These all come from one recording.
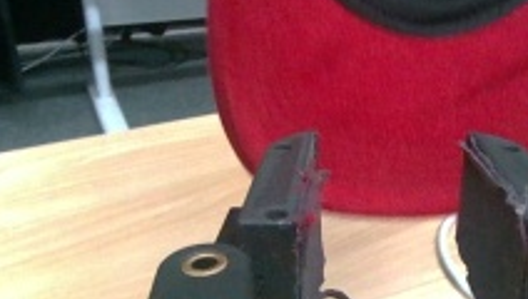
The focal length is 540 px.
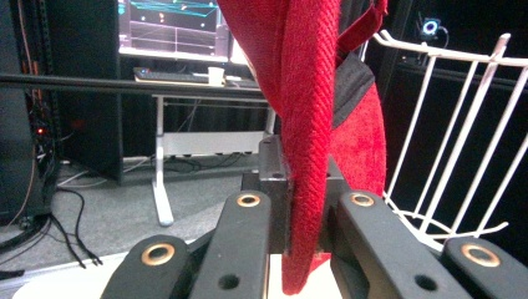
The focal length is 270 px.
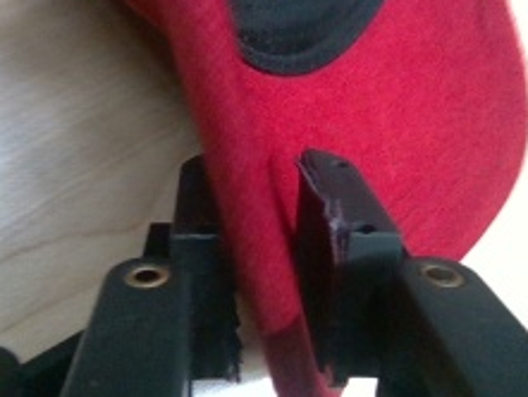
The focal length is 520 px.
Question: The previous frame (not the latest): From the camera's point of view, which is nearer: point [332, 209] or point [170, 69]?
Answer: Should be point [332, 209].

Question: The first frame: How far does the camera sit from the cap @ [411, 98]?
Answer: About 19.9 centimeters.

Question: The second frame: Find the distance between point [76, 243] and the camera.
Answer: The depth is 126.4 centimeters.

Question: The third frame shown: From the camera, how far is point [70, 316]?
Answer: It's roughly 11.7 centimeters from the lens.

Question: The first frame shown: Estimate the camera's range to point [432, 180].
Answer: Roughly 20.8 centimeters.

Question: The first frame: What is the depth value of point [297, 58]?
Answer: It's 18.0 centimeters away.

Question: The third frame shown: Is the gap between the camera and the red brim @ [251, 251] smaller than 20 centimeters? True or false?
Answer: true

